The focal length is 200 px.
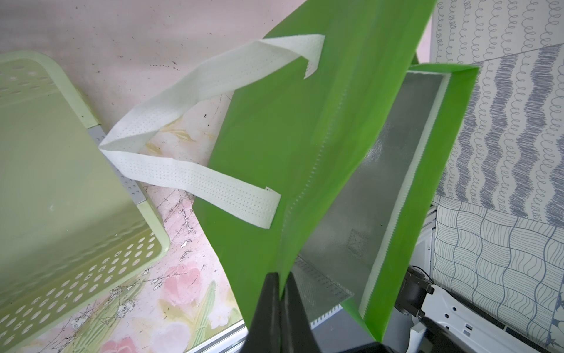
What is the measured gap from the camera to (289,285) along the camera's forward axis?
8.3cm

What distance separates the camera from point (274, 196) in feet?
0.41

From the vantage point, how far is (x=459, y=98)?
0.18 m

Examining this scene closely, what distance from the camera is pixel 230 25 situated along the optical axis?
0.957 feet

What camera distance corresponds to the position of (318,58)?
0.13 m

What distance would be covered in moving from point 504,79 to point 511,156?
6.55 inches

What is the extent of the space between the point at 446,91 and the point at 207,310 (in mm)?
453

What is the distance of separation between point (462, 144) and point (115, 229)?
0.79 m

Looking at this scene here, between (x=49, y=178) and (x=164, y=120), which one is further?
(x=49, y=178)

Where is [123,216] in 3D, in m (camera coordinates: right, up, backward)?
(-0.215, -0.058, -0.274)

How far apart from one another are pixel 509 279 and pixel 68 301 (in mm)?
889

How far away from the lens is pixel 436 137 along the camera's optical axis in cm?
19.2

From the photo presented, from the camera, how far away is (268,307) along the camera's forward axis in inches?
2.80

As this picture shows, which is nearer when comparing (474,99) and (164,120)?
(164,120)

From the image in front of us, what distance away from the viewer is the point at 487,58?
18.32 inches

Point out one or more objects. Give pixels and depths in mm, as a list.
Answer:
- pale green lattice basket (46, 183): 234 mm
- white strap handle (188, 180): 141 mm

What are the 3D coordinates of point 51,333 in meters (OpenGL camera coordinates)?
(-0.302, -0.200, -0.262)

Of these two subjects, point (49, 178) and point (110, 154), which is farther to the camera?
point (49, 178)
